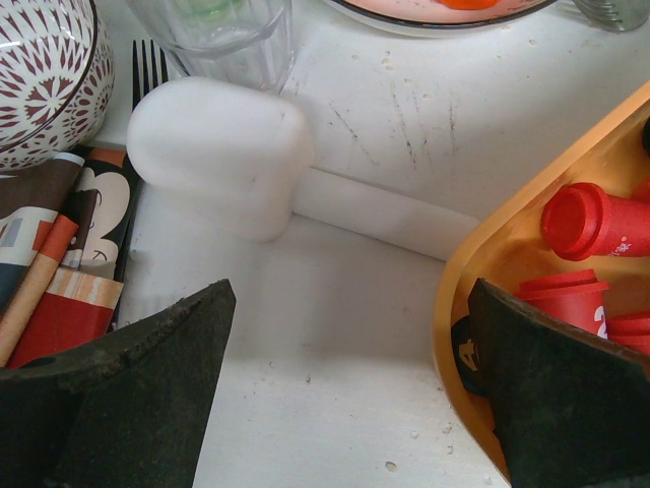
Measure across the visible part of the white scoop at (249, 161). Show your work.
True span ≈ 15.3 cm
Edges: (140, 103), (420, 252)
Span in pixels = sqrt((420 - 140)^2 + (252 - 103)^2) = 317 px
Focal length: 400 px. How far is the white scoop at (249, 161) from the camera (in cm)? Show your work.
Distance from the camera = focal length * true span / span in pixels = 400 * 15.3 / 317 = 19.3 cm
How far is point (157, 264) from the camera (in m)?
0.206
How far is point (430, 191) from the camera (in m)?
0.211
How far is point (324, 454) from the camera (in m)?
0.173
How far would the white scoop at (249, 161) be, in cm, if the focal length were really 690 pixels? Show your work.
Distance from the camera = focal length * true span / span in pixels = 690 * 15.3 / 317 = 33.3 cm
